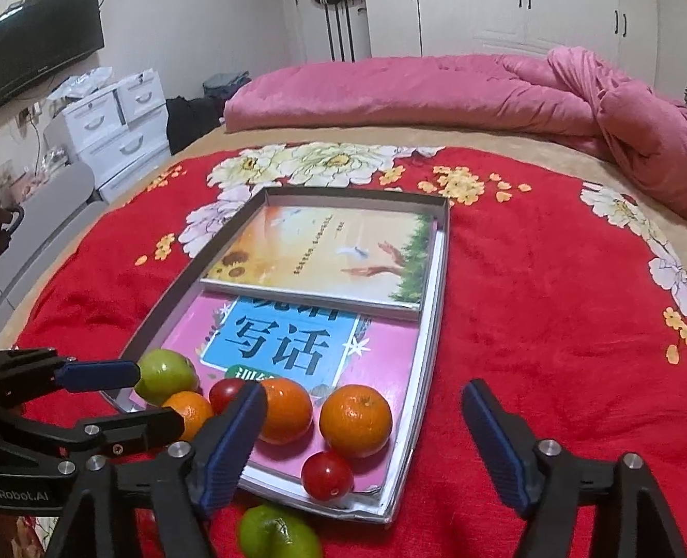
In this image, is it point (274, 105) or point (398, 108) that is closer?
point (398, 108)

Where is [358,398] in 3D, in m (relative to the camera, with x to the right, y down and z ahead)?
(0.008, 0.064, 0.163)

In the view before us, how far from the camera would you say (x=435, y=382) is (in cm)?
19.6

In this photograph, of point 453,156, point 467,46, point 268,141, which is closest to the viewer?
point 453,156

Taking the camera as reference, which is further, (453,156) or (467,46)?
(467,46)

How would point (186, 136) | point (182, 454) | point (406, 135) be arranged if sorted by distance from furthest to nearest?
point (186, 136)
point (406, 135)
point (182, 454)

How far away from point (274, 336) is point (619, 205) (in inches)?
17.94

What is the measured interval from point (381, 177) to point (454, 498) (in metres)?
0.37

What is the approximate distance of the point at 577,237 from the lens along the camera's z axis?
0.879 feet

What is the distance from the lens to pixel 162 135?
130.7 cm

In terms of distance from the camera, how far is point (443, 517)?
130mm

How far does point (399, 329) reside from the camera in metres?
0.23

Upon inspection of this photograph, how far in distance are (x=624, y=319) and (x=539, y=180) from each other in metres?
0.24

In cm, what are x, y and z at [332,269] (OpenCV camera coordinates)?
(-1.0, -0.8, 28.1)

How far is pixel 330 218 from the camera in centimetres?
34.5

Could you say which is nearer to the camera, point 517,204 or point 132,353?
point 132,353

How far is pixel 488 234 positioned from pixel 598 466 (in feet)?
0.90

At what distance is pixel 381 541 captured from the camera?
0.13 m

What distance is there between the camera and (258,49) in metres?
2.28

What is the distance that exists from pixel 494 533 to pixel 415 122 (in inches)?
27.05

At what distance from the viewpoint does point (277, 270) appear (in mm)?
288

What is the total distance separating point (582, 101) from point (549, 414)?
2.320 ft

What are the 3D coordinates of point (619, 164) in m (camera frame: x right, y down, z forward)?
(0.526, -0.239, 0.411)
